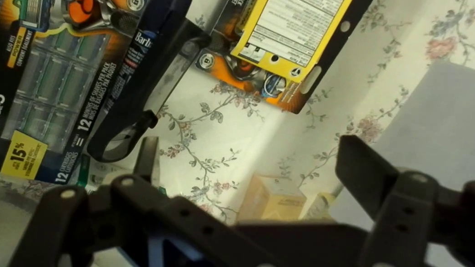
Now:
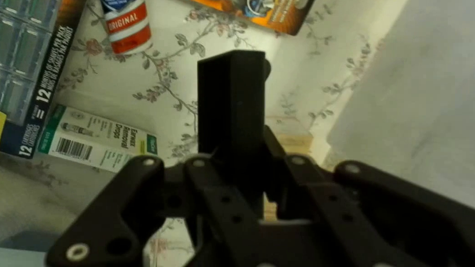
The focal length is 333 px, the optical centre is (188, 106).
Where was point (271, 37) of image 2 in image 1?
[277, 112]
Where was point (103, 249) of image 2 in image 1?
on the gripper
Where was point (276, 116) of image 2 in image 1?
[274, 176]
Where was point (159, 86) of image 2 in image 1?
[179, 144]
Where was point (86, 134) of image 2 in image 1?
hidden
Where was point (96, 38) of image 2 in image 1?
hidden
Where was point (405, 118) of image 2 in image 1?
hidden
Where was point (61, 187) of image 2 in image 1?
hidden
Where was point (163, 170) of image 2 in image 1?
on the gripper
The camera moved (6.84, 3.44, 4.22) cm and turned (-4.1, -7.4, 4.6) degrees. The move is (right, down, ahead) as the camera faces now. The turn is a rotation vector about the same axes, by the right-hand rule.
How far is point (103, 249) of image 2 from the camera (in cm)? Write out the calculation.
Same point in image 1: it moves with the camera, so can't triangulate
Depth ≈ 8.4 cm
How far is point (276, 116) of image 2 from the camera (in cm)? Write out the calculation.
Same point in image 1: (274, 176)
Lens distortion: small
Without the rotation = (274, 176) rotated by (4.1, 7.4, -4.6) degrees = (325, 145)
Parallax in x = 325 − 276 = 49 px
Pixels from centre = 325 − 188 = 137 px
Depth = (focal length × move right − pixels from centre × move ahead) / parallax = (333 × 6.84 − 137 × 4.22) / 49 = (2277.72 − 578.14) / 49 = 1699.58 / 49 = 34.7 cm
